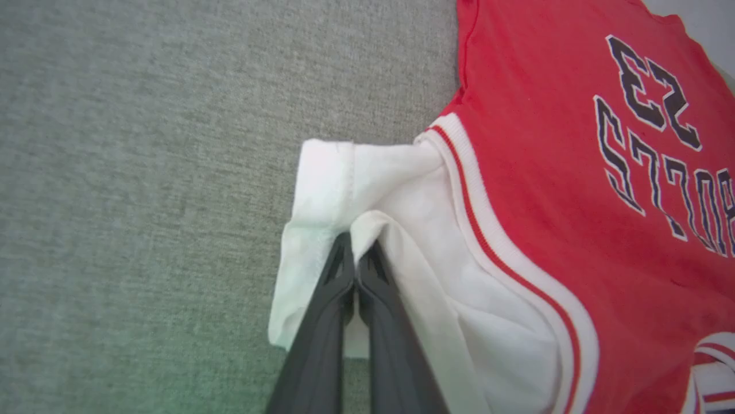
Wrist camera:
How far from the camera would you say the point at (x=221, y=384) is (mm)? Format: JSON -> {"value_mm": 83}
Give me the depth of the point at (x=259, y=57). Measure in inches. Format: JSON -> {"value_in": 4.2}
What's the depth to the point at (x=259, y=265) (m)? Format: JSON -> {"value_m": 0.091}
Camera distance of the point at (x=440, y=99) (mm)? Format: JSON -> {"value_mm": 125}
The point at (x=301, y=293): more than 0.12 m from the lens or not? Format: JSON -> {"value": false}
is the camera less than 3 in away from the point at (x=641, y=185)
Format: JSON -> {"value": false}
